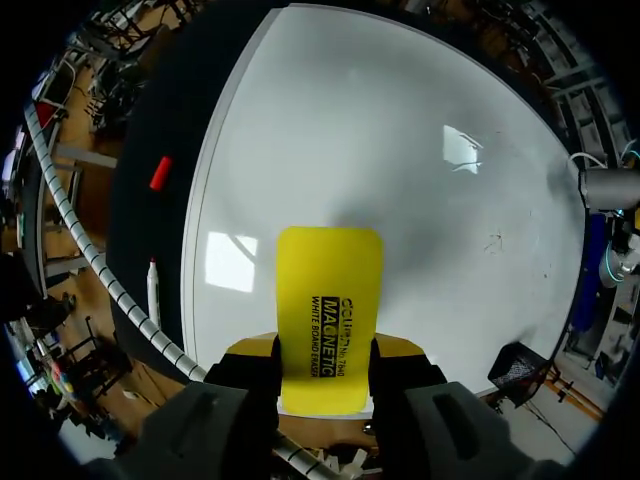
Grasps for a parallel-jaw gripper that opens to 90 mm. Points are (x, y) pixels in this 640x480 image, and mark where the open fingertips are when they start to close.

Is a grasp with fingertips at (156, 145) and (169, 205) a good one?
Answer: No

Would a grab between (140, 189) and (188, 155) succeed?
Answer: No

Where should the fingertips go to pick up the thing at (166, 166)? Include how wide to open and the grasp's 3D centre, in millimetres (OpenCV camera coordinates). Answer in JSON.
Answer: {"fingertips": [[150, 169], [177, 180]], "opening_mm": 54, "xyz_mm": [-183, -79, 176]}

